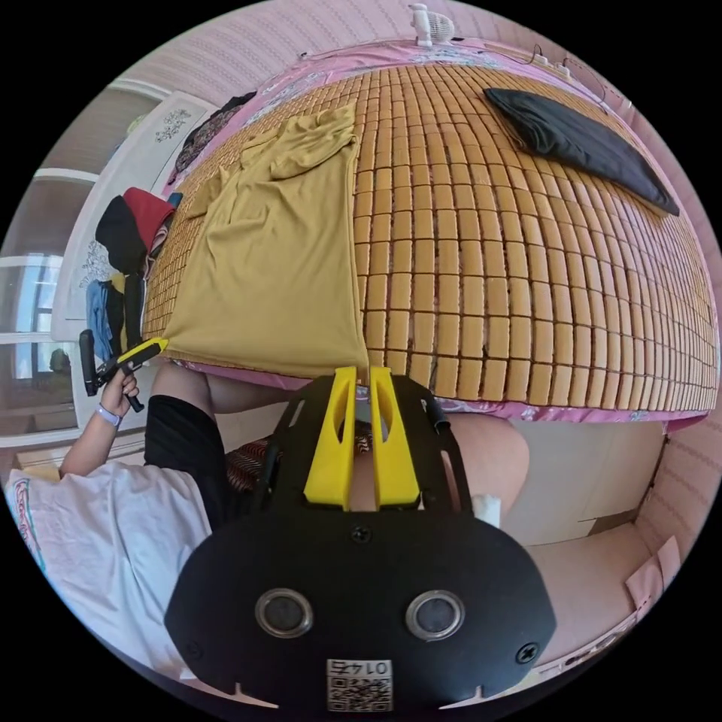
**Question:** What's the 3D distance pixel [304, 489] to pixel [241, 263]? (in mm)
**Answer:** Somewhere around 324 millimeters.

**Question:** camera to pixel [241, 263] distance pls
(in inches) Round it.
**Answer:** The depth is 10 inches.

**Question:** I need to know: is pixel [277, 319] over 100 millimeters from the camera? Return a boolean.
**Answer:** True

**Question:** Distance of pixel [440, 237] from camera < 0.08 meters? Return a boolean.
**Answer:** False

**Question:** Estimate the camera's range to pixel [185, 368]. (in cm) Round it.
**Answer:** 41 centimeters.

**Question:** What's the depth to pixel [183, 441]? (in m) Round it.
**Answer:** Its depth is about 0.29 meters.

